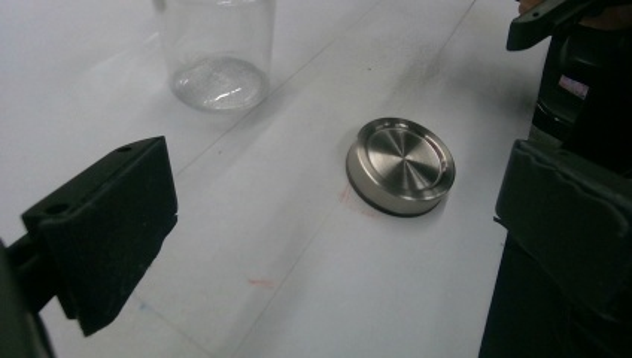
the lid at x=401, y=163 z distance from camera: 22 cm
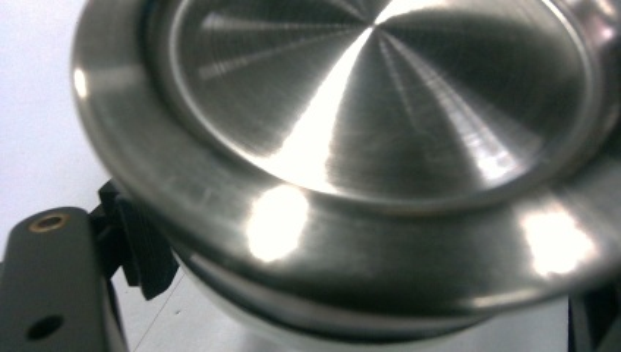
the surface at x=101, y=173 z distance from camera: 20 cm
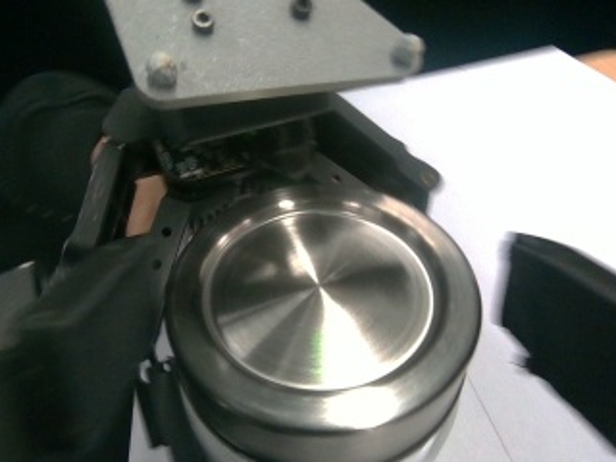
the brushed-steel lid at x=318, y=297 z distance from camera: 10 cm
